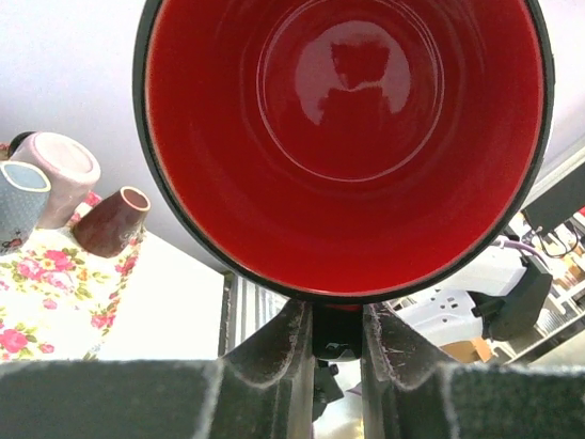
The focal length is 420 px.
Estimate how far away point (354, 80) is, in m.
0.141
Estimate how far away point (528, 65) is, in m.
0.097
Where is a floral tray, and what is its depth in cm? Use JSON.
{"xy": [60, 291], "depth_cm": 47.2}
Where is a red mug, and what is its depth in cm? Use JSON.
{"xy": [343, 132], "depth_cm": 14.6}
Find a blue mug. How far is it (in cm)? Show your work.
Location: (25, 184)
Endpoints: (25, 163), (25, 241)
Size in pixels = 241 - 163 = 78 px
True size ≈ 8.5 cm
Distance from the camera = focal length × true size / size in pixels = 420 × 8.5 / 78 = 45.8 cm
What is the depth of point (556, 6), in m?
0.655
